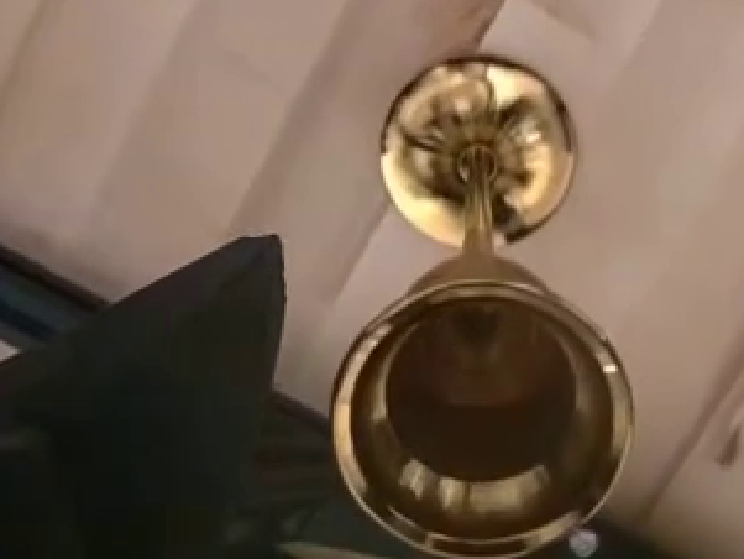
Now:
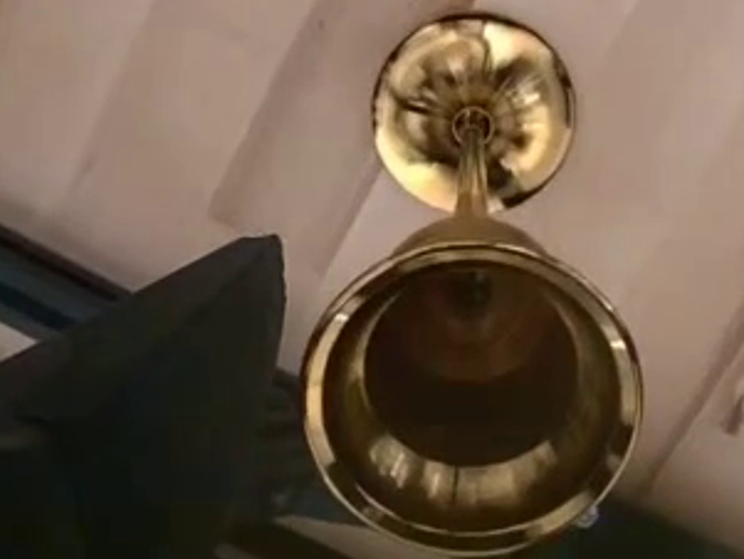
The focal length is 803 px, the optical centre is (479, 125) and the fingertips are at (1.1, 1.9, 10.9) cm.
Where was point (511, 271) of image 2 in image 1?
[517, 306]
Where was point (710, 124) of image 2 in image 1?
[705, 164]
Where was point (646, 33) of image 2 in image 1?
[643, 76]
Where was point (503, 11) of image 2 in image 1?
[506, 54]
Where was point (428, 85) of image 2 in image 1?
[436, 124]
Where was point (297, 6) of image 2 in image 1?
[311, 47]
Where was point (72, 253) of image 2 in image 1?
[93, 285]
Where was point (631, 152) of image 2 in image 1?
[629, 190]
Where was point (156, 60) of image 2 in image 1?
[176, 98]
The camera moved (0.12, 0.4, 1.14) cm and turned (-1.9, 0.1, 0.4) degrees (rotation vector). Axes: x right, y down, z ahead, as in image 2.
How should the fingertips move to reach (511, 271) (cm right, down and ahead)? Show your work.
Match in image 1: (517, 306)
Lens distortion: small
Corrected for the turn = (517, 306) rotated by (1.9, -0.1, -0.4) degrees = (517, 278)
Disparity in y = 278 - 271 = 7 px, too small to triangulate
Depth: about 8.3 cm
Right of the camera = (x - centre x) * depth / focal length = (511 - 479) * 8.3 / 803 = 0.3 cm
Down from the camera = (y - centre y) * depth / focal length = (271 - 125) * 8.3 / 803 = 1.5 cm
Offset = (right, down, depth) - fingertips = (0.3, 1.5, 8.3) - (1.1, 1.9, 10.9) = (-0.8, -0.4, -2.6) cm
Between the fingers? maybe
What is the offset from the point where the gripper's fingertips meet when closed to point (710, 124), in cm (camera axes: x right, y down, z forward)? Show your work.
Match in image 1: (705, 164)
Lens distortion: small
Corrected for the turn = (705, 164) rotated by (1.9, -0.1, -0.4) degrees = (703, 136)
Disparity in y = 136 - 124 = 12 px
Pixels from centre = 136 - 125 = 11 px
Depth = (focal length * move down - pixels from centre * move ahead) / disparity = (803 * 0.4 - 11 * 1.14) / 12 = (321.2 - 12.54) / 12 = 308.66 / 12 = 25.7 cm
Right of the camera = (x - centre x) * depth / focal length = (710 - 479) * 25.7 / 803 = 7.4 cm
Down from the camera = (y - centre y) * depth / focal length = (124 - 125) * 25.7 / 803 = 0.0 cm
Offset = (right, down, depth) - fingertips = (7.4, 0.0, 25.7) - (1.1, 1.9, 10.9) = (6.3, -1.9, 14.8) cm
Between the fingers? no
